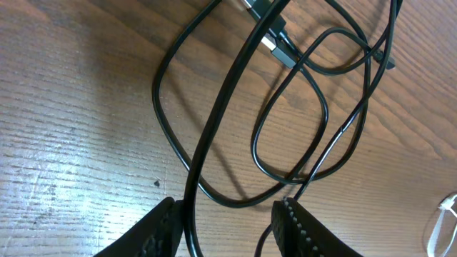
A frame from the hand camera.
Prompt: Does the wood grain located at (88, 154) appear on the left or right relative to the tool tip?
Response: left

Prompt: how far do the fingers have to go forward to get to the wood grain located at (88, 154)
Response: about 46 mm

